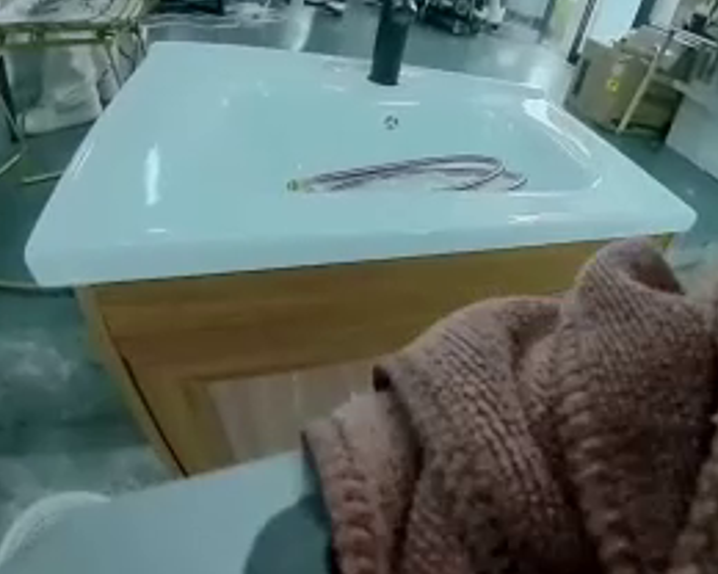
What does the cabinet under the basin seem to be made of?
It seems to be made of wood or a wood-look board.
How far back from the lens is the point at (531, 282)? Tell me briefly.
Around 383 mm.
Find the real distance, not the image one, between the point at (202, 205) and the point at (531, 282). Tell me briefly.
Looks like 287 mm.
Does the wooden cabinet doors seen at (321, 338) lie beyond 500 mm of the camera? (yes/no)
no
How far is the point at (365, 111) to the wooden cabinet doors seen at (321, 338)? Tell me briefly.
~296 mm
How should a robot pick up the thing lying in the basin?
Grip it gently around the middle of its bundled strands and lift slowly, so it doesn't snag or scratch the basin.
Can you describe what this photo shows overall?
A white sink basin with a dark faucet sits on a wooden cabinet, and some thin hoses lie in the basin. A bunched brown knitted cloth fills the lower right, close to the camera. The room behind has a grey-green floor, a cardboard box on the right and other items around the edges.
